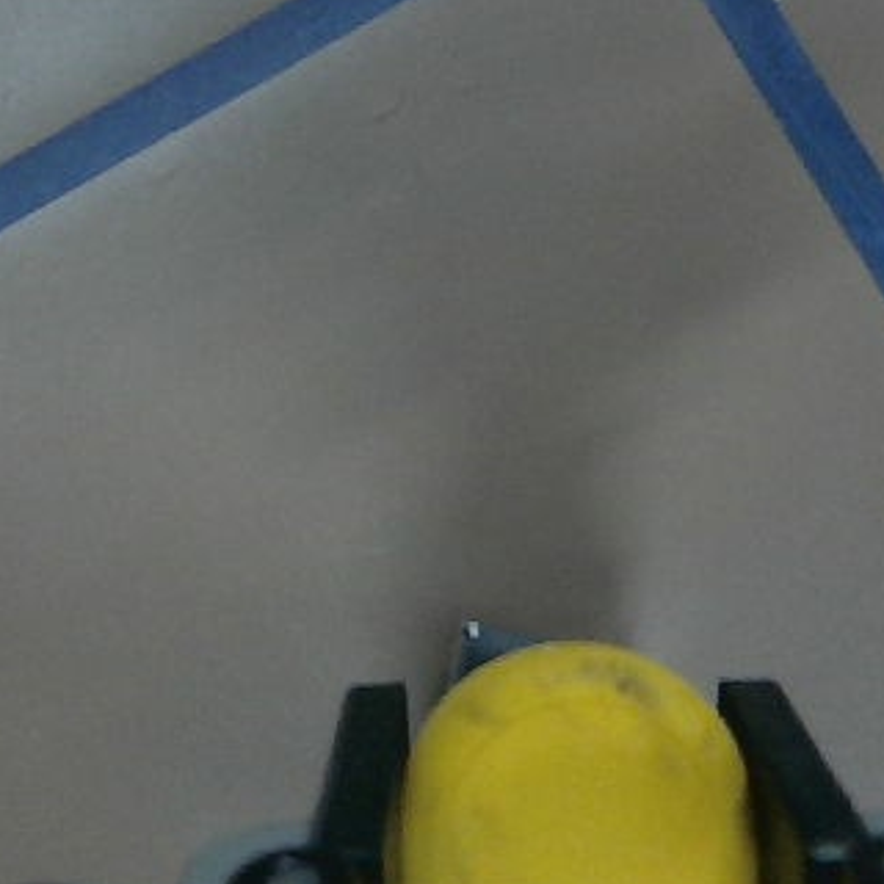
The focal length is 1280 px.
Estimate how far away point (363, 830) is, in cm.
12.4
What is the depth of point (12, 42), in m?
0.221
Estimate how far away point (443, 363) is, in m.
0.215
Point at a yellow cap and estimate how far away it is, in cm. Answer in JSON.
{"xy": [575, 810], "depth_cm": 13.3}
